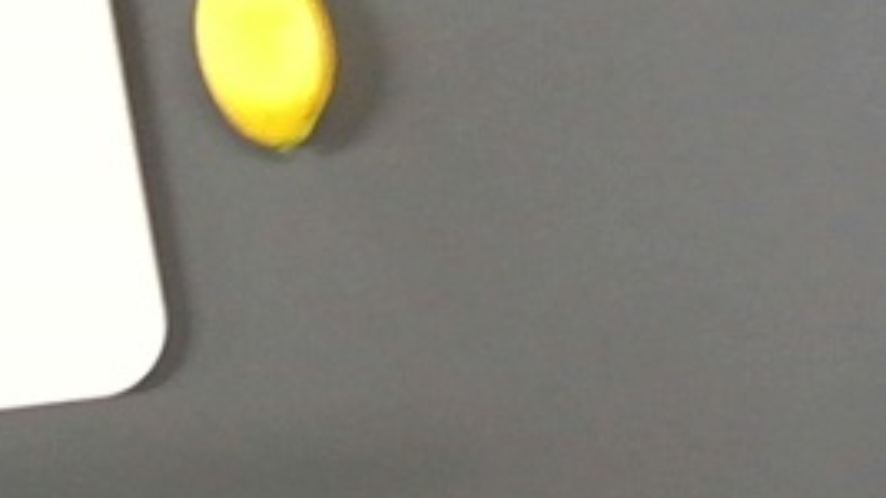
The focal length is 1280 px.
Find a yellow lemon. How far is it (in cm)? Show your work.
Location: (263, 28)
Opposite edges: (197, 49), (333, 49)
Size in pixels = 333 - 197 = 136 px
Physical size: about 5.8 cm
Distance = focal length * physical size / size in pixels = 1280 * 5.8 / 136 = 54.6 cm
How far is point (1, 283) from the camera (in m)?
0.599
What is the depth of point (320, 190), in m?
0.595
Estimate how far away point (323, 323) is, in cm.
60.4
